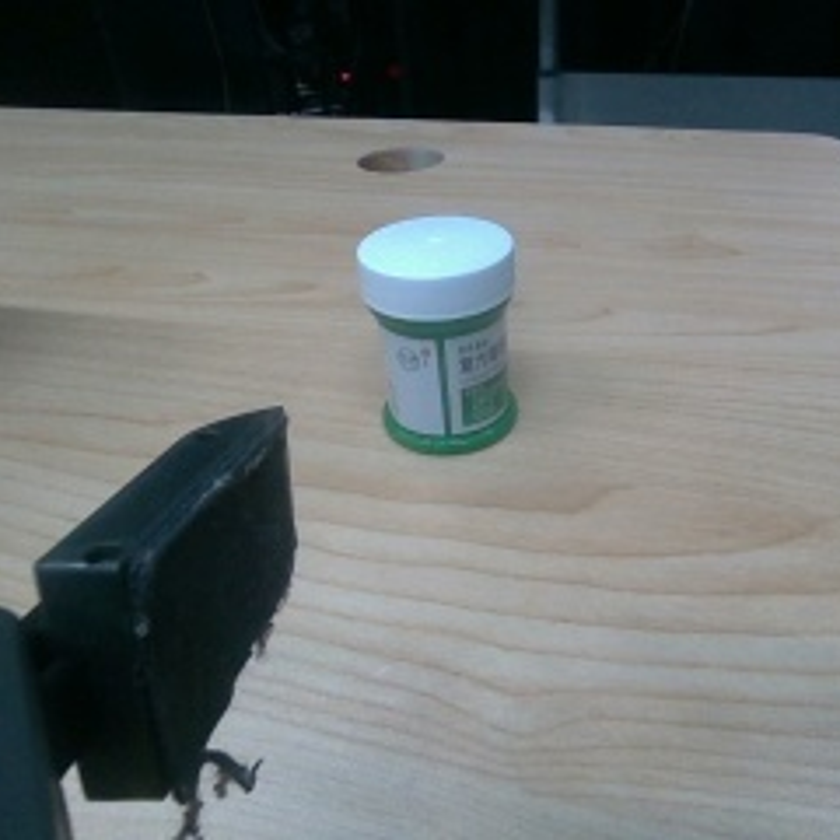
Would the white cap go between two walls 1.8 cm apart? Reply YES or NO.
NO

